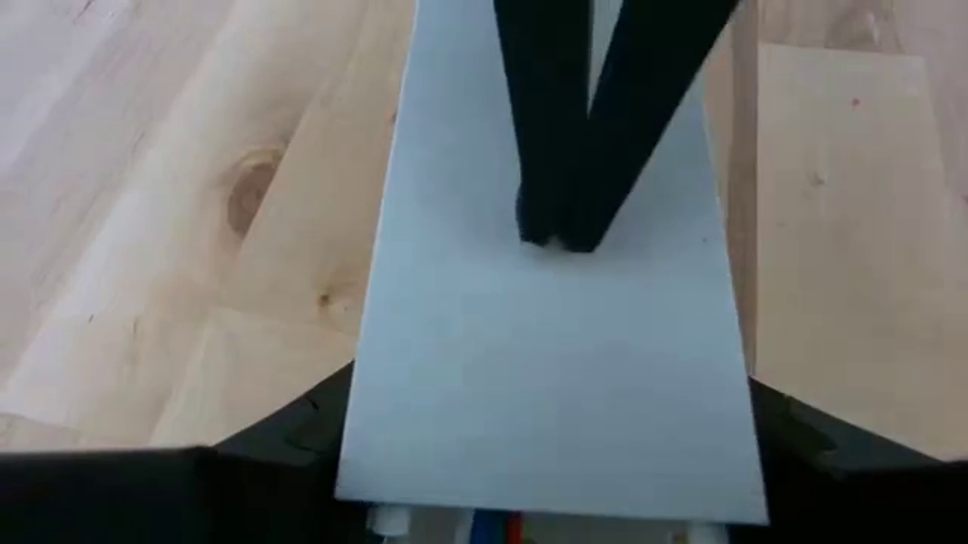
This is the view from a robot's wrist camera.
> How far is the fingertip position from the flat white sheet at 552,363?
1) 4.1 centimetres
2) 9.7 centimetres
3) 15.0 centimetres
4) 6.3 centimetres
1)
